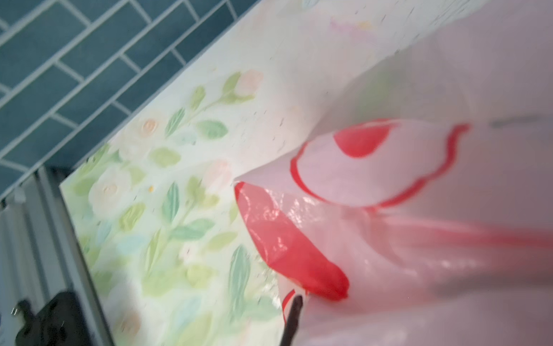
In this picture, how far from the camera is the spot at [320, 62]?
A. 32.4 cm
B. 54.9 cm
A

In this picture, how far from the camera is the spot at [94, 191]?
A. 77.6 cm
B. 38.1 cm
B

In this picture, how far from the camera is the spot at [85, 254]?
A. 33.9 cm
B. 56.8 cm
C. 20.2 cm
A

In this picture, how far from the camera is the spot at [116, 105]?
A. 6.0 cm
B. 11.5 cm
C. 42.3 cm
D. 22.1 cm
C

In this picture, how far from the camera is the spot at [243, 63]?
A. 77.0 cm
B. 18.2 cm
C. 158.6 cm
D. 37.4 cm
D

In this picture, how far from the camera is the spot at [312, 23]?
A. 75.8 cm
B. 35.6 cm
B

